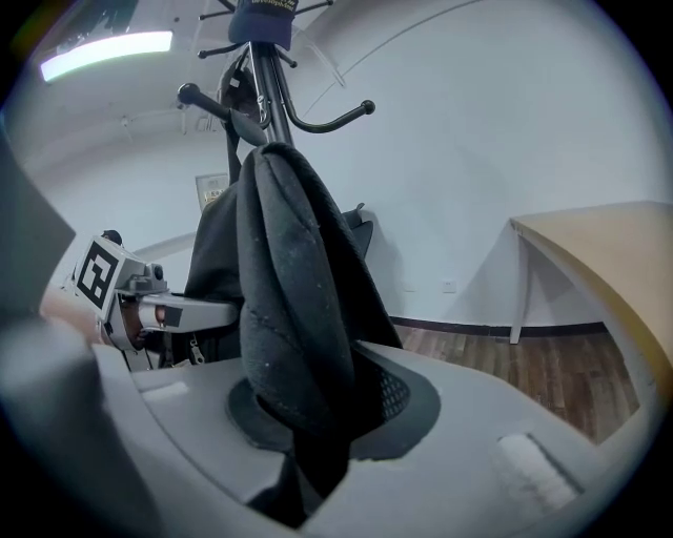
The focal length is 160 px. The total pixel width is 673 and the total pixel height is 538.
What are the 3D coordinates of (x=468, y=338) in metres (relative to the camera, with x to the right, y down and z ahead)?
(0.897, 0.515, 0.842)

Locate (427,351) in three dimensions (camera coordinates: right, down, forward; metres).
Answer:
(0.622, 0.607, 0.927)

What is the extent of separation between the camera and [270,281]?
6.9cm

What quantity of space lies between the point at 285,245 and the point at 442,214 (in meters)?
1.001

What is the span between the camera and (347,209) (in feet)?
4.037

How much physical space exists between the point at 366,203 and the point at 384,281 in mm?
610

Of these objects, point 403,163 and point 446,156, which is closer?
point 446,156

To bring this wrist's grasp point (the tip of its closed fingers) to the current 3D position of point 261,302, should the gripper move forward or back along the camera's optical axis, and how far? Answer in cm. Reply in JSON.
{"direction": "back", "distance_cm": 4.1}

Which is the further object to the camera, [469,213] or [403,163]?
[403,163]

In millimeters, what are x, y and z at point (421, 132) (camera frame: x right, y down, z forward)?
(482, -754, 695)

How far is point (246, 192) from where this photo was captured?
0.079m

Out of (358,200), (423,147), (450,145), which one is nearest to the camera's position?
(450,145)

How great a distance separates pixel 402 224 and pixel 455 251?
375 millimetres

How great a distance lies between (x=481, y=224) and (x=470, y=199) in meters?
0.147

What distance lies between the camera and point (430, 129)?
654 millimetres

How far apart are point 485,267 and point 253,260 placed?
43.07 inches

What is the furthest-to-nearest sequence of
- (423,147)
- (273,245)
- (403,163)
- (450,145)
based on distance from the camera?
(403,163)
(423,147)
(450,145)
(273,245)

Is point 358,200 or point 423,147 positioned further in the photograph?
point 358,200

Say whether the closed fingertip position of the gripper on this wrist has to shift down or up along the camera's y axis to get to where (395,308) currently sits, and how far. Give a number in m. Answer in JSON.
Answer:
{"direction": "down", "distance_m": 0.312}

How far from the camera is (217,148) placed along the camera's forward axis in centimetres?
161.8

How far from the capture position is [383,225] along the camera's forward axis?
107.4 centimetres

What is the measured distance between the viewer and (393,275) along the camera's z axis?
1.145 m

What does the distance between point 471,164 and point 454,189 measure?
16.6 centimetres

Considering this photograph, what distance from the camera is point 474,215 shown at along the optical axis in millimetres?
680

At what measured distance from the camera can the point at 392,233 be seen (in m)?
1.048

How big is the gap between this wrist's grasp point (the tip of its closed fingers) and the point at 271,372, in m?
0.054

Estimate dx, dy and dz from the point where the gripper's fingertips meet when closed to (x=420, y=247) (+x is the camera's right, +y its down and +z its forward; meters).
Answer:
(0.540, -0.158, 0.845)
